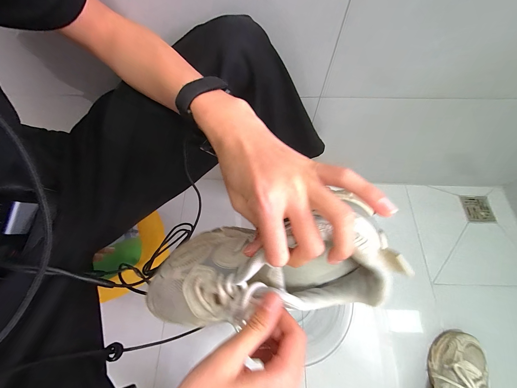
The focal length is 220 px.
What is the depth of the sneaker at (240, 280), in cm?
22.9
